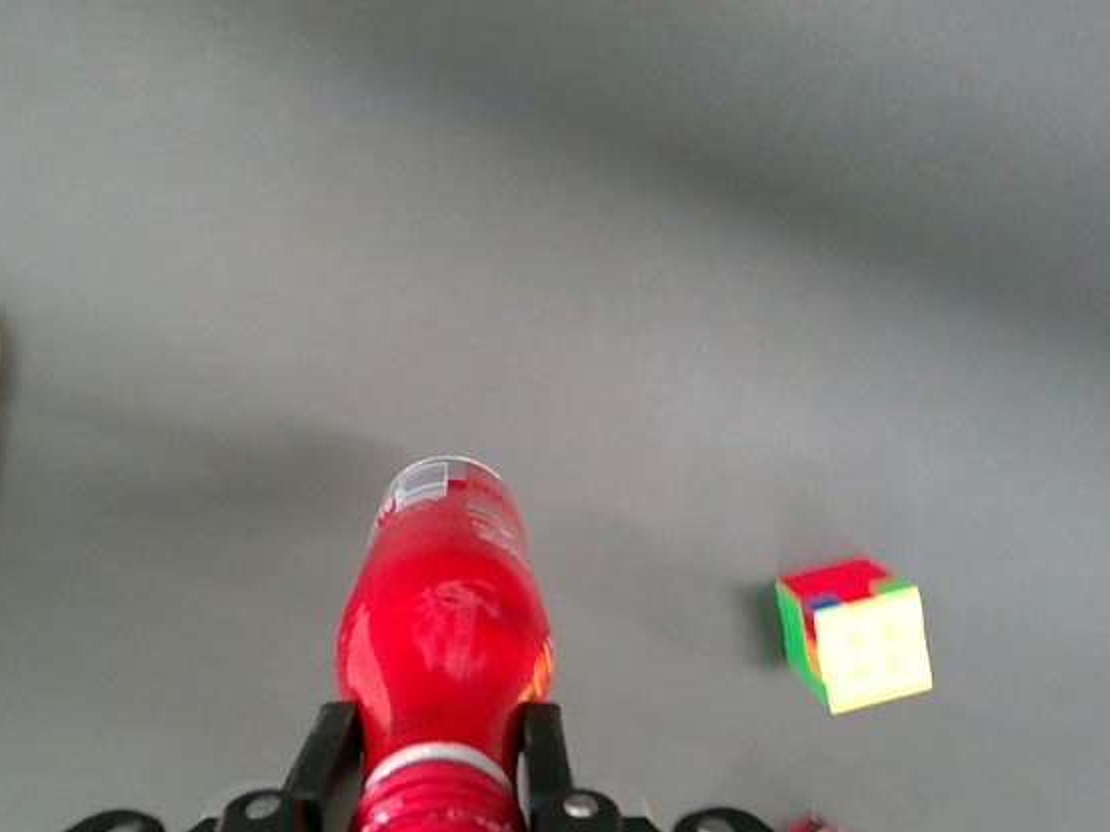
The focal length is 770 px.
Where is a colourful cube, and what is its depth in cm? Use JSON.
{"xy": [851, 619], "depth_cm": 40.5}
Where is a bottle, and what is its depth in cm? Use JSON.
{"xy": [445, 629], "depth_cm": 16.2}
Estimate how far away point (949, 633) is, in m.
0.469
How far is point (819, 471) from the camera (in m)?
0.444
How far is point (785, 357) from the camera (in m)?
0.428
